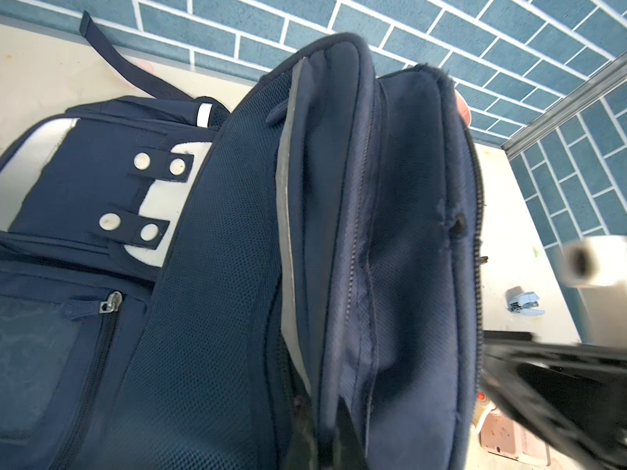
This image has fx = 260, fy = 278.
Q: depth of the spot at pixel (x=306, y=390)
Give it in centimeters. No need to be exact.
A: Estimated at 9 cm.
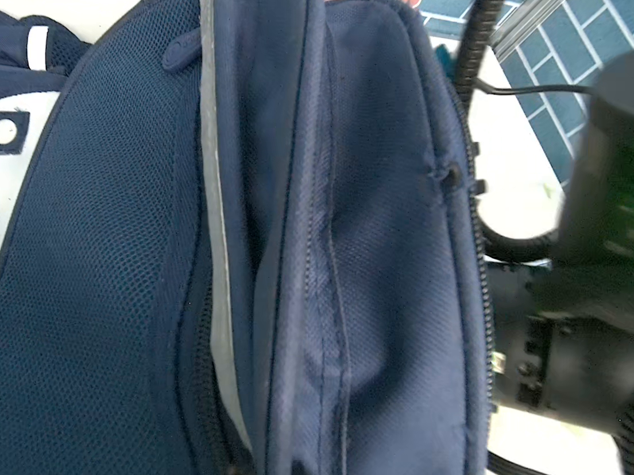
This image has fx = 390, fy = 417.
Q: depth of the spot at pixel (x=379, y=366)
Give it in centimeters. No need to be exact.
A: Estimated at 10 cm.
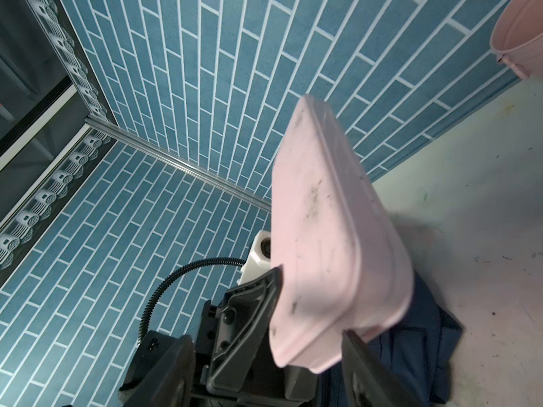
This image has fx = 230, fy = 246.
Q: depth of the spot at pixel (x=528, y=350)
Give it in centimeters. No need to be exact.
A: Estimated at 21 cm.
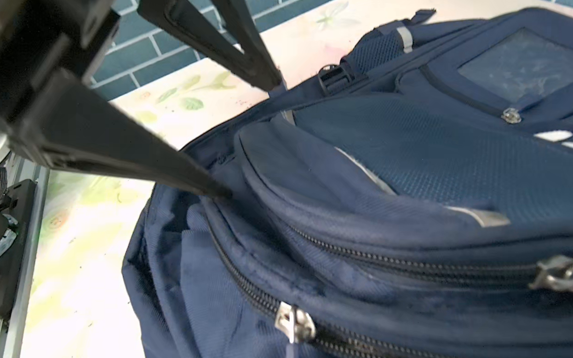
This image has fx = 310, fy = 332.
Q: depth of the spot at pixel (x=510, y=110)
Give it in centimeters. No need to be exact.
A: Estimated at 24 cm.
